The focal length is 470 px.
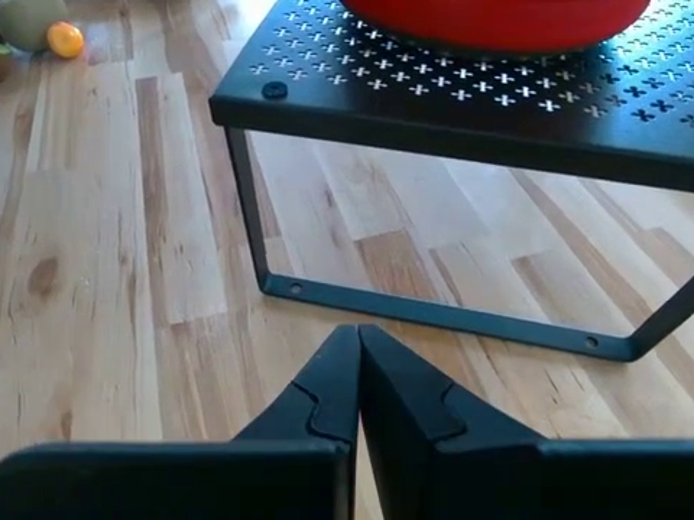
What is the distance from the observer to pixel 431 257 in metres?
0.304

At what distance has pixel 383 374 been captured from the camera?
79 millimetres

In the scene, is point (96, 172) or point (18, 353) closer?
point (18, 353)

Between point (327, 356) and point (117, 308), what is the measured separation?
228mm

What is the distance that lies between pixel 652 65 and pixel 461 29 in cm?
8.4

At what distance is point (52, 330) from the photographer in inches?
10.23

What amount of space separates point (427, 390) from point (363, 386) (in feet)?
0.055

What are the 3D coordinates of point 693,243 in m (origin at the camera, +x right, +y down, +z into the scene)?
(0.226, -0.011, 0.319)

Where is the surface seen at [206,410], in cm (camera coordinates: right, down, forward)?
(-7.2, 7.7, 23.4)

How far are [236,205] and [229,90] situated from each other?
0.512ft

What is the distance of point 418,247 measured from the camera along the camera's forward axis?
309mm

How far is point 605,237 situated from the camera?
1.050 feet

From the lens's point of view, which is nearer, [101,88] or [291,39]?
[291,39]

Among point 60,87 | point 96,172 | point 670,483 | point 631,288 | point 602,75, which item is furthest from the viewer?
point 60,87

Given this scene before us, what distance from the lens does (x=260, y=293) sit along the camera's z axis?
282mm

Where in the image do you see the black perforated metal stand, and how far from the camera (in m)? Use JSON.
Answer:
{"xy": [498, 107], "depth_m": 0.174}

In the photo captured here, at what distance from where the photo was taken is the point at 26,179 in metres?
0.338

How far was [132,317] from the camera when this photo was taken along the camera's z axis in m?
0.267
